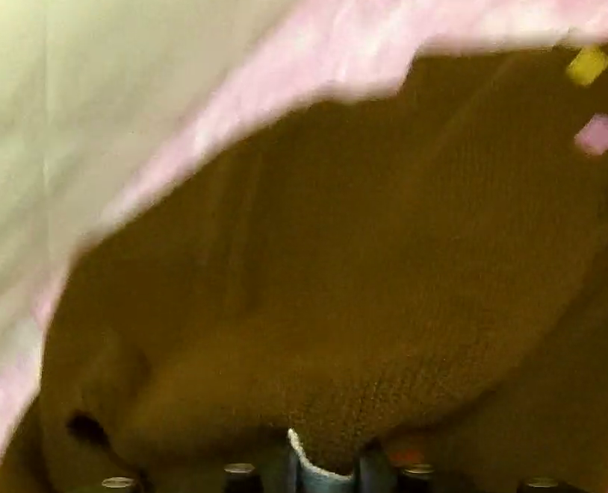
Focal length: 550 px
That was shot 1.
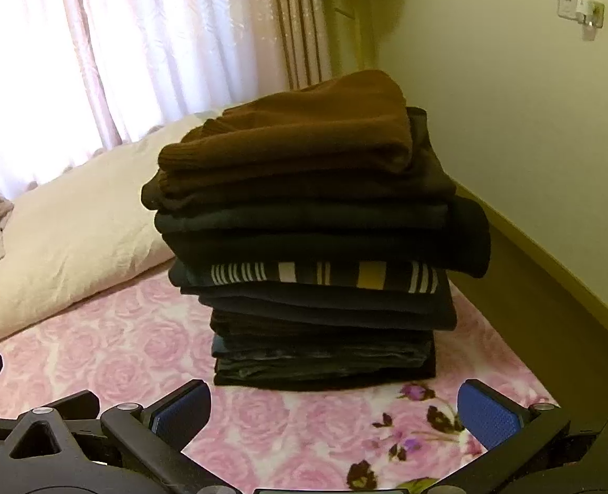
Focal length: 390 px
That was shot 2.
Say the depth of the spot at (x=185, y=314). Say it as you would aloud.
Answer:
eight hundred seventy millimetres
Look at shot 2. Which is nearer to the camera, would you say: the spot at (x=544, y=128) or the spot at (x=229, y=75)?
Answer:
the spot at (x=544, y=128)
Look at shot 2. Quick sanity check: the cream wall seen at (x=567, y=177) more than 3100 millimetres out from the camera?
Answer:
no
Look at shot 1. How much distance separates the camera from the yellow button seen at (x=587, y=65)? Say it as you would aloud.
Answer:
three hundred six millimetres
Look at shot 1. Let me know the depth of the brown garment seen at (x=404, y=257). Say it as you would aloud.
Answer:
two hundred sixty-three millimetres
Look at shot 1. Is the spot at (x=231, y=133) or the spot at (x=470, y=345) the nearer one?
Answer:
the spot at (x=470, y=345)
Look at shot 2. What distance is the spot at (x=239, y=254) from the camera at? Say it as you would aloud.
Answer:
four hundred seventy-eight millimetres
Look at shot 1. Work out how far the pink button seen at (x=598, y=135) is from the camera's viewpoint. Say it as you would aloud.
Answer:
two hundred seventy-three millimetres
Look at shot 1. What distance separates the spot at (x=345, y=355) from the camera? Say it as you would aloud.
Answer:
two hundred forty millimetres
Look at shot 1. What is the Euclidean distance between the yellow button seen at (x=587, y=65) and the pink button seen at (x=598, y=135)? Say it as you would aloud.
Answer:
sixty-three millimetres
